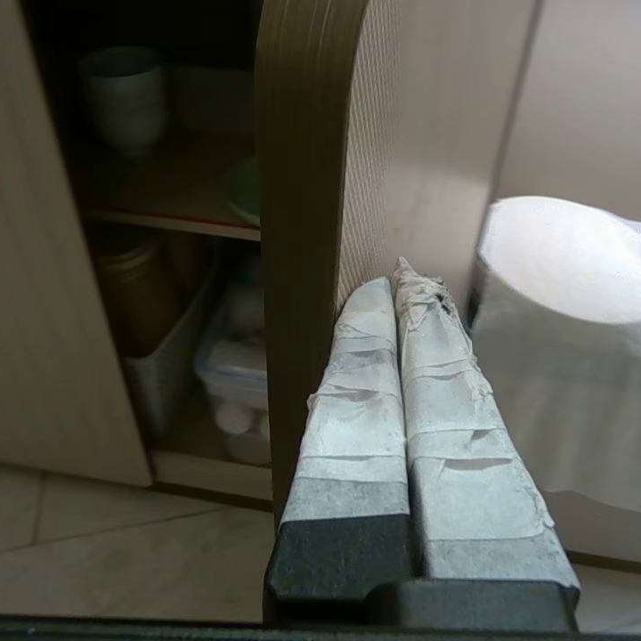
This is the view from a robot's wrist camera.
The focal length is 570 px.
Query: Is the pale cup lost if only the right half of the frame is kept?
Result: yes
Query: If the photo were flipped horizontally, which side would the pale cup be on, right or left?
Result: right
